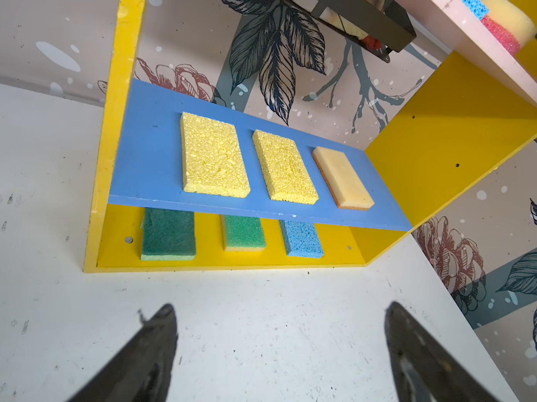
How far should the end effector advance along its axis to be level with the blue board at [148, 168]? Reply in plain English.
Something like 7.4 inches.
Is the gap between the fingertips and the blue sponge at [299, 232] smaller than 8 inches?
No
Looking down from my wrist, is the blue board at [148, 168] off to my left?
Yes
